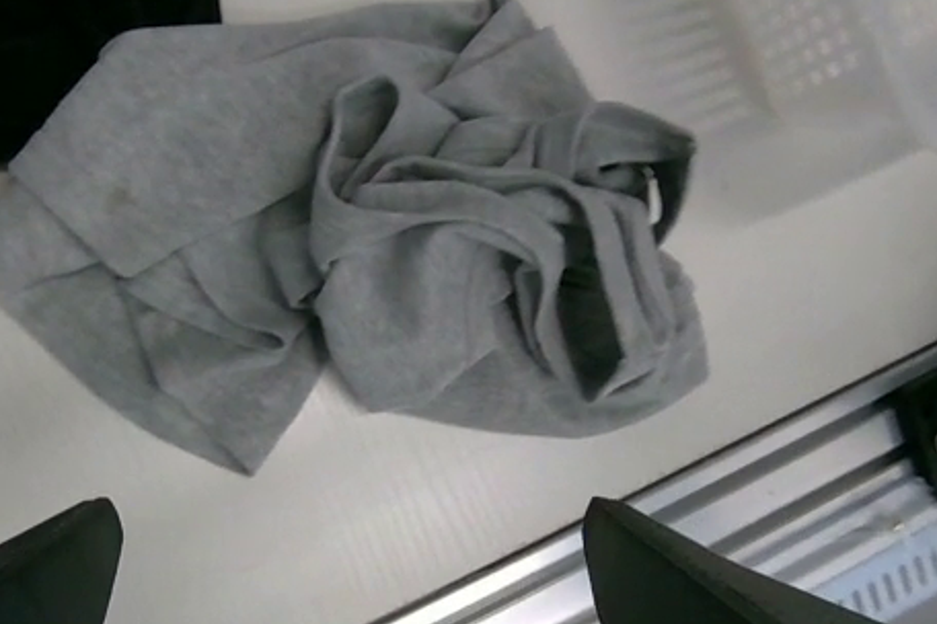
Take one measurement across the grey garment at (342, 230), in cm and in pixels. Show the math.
Actual size ≈ 16.9 cm
Edges: (319, 20), (361, 399)
Size in pixels = √((361 − 319)² + (399 − 20)²) = 381 px
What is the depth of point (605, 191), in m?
0.327
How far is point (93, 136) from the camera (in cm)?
30.4
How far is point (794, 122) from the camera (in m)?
0.416
